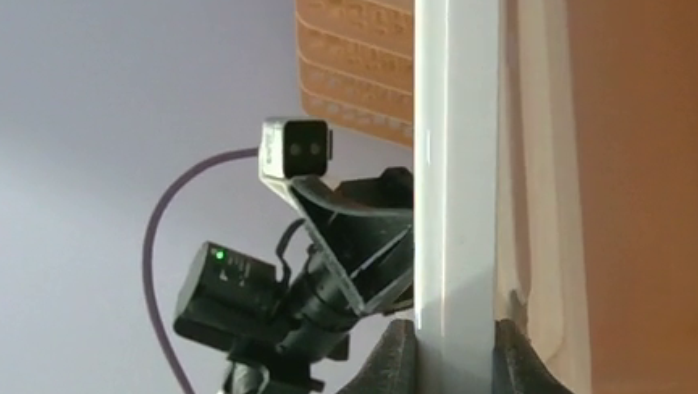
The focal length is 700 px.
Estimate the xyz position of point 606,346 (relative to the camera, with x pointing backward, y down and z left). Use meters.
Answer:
(-0.320, 0.072, -0.124)

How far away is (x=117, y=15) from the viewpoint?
3.166 ft

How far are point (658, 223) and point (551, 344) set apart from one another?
9.5 cm

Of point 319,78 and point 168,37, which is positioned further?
point 168,37

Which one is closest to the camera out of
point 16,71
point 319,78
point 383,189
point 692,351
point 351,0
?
point 692,351

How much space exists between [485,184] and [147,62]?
908 millimetres

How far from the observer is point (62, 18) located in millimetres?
960

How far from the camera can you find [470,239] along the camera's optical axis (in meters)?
0.121

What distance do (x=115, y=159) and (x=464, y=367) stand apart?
3.007 ft

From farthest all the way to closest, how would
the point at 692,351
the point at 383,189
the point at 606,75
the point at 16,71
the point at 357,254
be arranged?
the point at 16,71, the point at 383,189, the point at 357,254, the point at 606,75, the point at 692,351

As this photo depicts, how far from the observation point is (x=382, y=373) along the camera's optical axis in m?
0.106

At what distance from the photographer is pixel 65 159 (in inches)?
38.24

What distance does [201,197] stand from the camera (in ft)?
3.261

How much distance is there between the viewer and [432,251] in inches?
4.86

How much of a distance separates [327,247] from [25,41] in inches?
26.81

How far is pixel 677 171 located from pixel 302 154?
0.256 meters

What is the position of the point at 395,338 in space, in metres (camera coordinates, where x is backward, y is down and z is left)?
(-0.124, 0.025, -0.008)

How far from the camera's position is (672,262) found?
0.329 m

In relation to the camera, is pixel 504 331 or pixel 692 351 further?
pixel 692 351

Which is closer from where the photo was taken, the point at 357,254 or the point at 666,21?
the point at 666,21

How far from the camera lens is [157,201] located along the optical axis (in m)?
0.983

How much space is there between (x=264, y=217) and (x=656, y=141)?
0.715 m

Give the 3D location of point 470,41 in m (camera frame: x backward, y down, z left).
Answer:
(-0.125, -0.027, -0.022)
